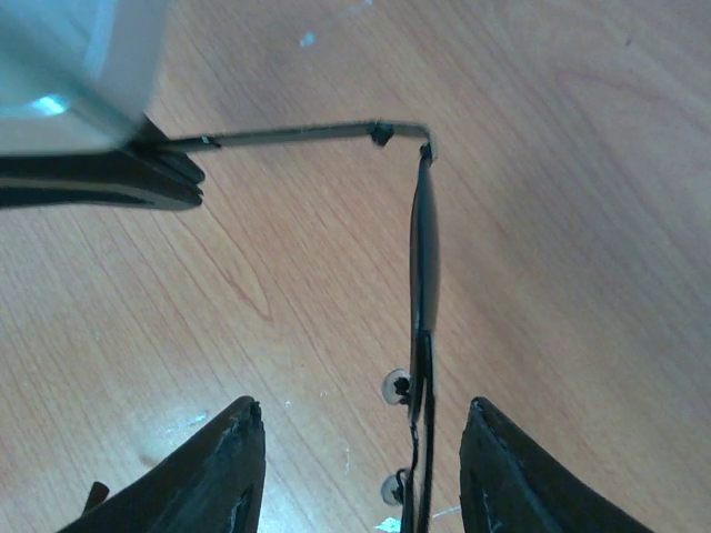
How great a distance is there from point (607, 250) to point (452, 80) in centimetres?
9.8

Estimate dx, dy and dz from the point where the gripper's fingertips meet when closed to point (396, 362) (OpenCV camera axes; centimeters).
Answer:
(1.6, 0.8, 8.6)

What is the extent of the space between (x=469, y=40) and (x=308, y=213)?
107mm

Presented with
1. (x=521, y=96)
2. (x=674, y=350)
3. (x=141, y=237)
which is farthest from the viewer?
(x=141, y=237)

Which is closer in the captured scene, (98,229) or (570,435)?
(570,435)

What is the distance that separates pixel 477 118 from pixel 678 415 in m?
0.142

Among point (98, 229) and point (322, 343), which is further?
point (98, 229)

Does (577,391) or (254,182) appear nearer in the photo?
(577,391)

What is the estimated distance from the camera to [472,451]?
90mm

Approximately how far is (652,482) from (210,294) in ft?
0.637

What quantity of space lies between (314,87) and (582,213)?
13.1 centimetres

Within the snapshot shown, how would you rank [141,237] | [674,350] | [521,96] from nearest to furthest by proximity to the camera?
[674,350]
[521,96]
[141,237]

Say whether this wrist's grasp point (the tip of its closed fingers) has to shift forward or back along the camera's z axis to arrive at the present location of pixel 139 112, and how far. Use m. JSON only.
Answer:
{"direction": "back", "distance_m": 0.044}

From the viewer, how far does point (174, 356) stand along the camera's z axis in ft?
0.649

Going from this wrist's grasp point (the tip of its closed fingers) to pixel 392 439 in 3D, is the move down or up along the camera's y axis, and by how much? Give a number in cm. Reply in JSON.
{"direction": "down", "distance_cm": 3.9}

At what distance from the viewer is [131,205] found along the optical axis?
14.5cm

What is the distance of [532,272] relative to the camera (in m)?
0.178

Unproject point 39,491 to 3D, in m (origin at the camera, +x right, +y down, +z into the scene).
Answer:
(-0.147, 0.105, 0.200)

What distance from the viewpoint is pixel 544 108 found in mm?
185

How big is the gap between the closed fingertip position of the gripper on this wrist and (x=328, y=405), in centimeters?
9.3

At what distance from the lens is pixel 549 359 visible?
172 mm

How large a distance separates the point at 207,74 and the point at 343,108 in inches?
2.88

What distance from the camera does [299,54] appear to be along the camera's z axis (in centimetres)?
20.8

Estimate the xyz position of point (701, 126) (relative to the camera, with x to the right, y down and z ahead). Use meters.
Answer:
(0.140, -0.056, 0.174)

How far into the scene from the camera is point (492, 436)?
0.076 metres

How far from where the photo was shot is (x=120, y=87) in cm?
4.8

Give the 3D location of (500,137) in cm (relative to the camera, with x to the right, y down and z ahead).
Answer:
(6.3, -5.5, 18.7)
